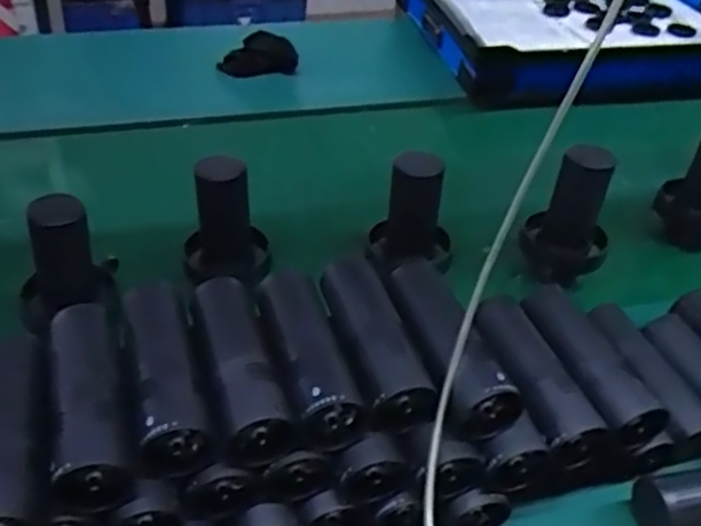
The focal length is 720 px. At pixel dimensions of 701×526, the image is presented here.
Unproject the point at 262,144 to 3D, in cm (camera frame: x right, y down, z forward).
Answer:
(-14.2, -19.1, 116.7)

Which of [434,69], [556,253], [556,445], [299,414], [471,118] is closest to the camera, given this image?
[299,414]

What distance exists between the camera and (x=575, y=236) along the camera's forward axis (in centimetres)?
86.5

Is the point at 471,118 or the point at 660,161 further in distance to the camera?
the point at 660,161

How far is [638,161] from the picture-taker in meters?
1.41

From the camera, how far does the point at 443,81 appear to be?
1.29m

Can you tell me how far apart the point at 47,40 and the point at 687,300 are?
3.786 feet

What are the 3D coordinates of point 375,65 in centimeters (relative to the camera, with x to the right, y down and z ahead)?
(4.4, -36.2, 133.8)

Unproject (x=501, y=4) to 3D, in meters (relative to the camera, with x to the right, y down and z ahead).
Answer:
(0.301, -0.520, 1.481)

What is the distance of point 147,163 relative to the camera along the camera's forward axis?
4.053 ft

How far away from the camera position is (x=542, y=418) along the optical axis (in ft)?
2.04

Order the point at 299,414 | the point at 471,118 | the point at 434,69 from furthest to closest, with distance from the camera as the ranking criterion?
the point at 434,69
the point at 471,118
the point at 299,414

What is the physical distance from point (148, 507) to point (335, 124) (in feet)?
2.53

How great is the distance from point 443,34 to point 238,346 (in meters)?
0.95

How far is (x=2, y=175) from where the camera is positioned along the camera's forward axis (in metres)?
1.13

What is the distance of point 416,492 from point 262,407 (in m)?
0.15

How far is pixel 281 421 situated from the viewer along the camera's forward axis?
53.2cm

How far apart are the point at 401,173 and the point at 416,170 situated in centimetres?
2.3

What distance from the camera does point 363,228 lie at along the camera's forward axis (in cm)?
88.5

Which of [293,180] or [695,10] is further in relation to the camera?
[695,10]

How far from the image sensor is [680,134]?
138.6cm

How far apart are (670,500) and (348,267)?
33.2 centimetres

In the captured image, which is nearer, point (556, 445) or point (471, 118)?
point (556, 445)
